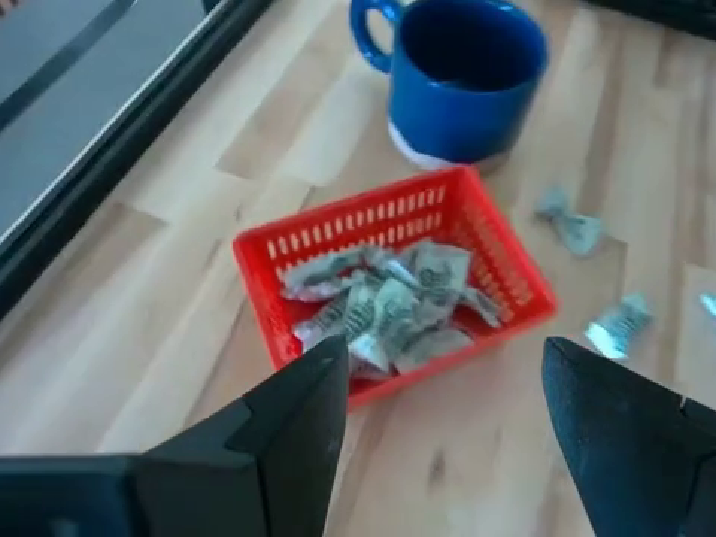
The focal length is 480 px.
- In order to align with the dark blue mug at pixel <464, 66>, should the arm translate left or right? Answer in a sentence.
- For alignment with the dark blue mug at pixel <464, 66>, the direction of travel is right.
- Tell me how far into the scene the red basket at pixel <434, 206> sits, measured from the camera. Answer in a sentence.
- The picture puts the red basket at pixel <434, 206> at a depth of 321 millimetres.
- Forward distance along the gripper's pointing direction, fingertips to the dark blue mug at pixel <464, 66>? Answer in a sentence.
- The axial distance from the jaws to the dark blue mug at pixel <464, 66> is 316 millimetres.
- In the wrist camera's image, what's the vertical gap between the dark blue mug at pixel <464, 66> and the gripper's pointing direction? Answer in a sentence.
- To line the gripper up with the dark blue mug at pixel <464, 66> in its own frame, it must move 79 millimetres up.
